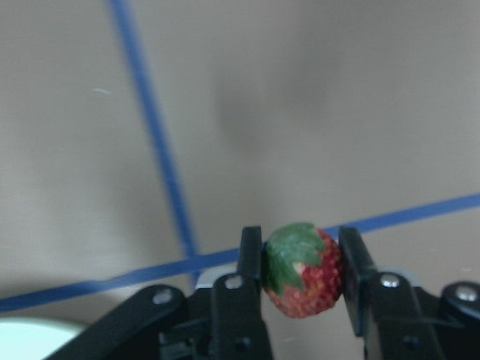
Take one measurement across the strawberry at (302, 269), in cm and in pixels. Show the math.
Real size: about 3.1 cm
Endpoints: (302, 223), (302, 317)
Size in the image = 317 - 223 = 94 px
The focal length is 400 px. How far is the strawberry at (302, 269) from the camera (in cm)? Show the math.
Depth = focal length * real size / size in the image = 400 * 3.1 / 94 = 13.2 cm
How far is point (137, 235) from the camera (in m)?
0.238
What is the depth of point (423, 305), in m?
0.109
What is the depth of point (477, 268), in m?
0.281
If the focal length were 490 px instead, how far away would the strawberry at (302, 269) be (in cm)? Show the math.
Depth = focal length * real size / size in the image = 490 * 3.1 / 94 = 16.2 cm
